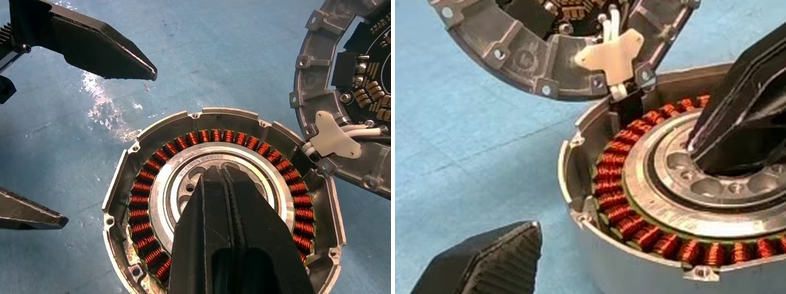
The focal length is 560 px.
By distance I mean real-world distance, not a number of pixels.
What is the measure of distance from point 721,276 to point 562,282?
0.198 ft

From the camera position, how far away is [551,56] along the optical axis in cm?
16.8

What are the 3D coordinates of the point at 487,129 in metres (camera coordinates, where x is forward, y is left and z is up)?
(0.235, 0.041, 0.007)

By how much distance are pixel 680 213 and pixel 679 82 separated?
0.06 meters

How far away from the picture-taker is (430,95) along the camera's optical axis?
26.7 cm

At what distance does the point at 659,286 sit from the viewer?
123mm

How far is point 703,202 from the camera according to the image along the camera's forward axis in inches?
5.39

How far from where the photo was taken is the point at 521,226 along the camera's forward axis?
0.10 m

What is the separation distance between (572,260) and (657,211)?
0.04 meters

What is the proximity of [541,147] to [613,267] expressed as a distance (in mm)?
97

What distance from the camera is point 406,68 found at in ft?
0.97

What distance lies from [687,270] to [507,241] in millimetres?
43

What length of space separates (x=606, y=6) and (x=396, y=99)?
5.20 inches

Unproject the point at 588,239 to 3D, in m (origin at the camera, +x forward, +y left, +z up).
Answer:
(0.135, 0.000, -0.022)

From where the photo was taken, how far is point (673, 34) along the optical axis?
185 millimetres

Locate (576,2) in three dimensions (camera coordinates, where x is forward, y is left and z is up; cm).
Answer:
(17.5, 0.4, 4.4)

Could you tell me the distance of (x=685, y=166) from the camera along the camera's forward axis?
0.15m

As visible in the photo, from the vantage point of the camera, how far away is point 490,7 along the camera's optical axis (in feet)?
0.53
